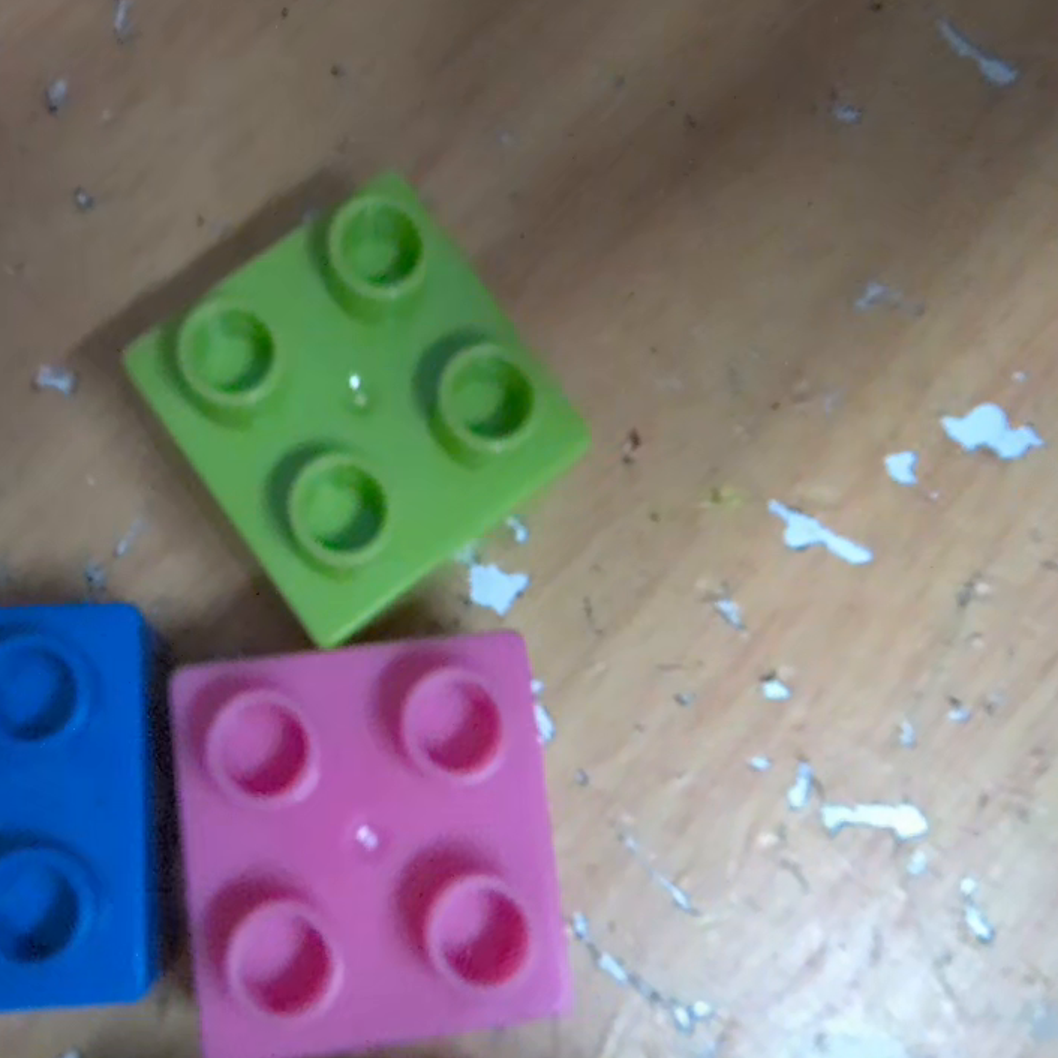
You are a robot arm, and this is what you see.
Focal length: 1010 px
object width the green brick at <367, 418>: 1 inch
